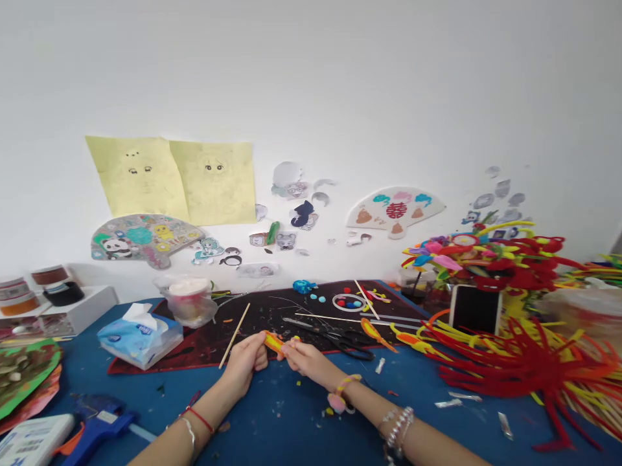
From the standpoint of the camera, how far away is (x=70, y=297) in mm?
423

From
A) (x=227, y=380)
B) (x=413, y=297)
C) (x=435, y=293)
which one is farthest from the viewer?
(x=413, y=297)

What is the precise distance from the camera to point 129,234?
0.504m

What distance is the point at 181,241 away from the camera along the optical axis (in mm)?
550

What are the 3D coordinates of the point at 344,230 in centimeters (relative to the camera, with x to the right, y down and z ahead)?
(10.3, -0.8, 70.9)

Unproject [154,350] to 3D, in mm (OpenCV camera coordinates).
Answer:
(-293, 296, 324)

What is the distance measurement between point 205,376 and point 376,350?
0.334 meters

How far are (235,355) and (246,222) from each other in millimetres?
429

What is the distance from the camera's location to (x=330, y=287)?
687 millimetres

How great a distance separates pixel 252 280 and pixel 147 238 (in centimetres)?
37.3

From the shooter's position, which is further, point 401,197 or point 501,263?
point 401,197

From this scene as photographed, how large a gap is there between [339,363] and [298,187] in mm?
558

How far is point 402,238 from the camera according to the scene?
79.2 centimetres

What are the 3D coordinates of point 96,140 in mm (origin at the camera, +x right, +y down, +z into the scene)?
(-530, -309, 419)

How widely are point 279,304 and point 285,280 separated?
5.16 inches

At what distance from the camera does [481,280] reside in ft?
1.800

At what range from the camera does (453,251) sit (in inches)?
20.73

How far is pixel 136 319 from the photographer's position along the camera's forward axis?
0.354 metres

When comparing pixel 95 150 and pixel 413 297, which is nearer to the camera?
pixel 95 150

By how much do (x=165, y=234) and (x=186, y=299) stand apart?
0.272 metres

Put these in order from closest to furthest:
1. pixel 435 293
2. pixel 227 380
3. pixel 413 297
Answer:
pixel 227 380 → pixel 435 293 → pixel 413 297

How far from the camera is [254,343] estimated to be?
0.344 metres
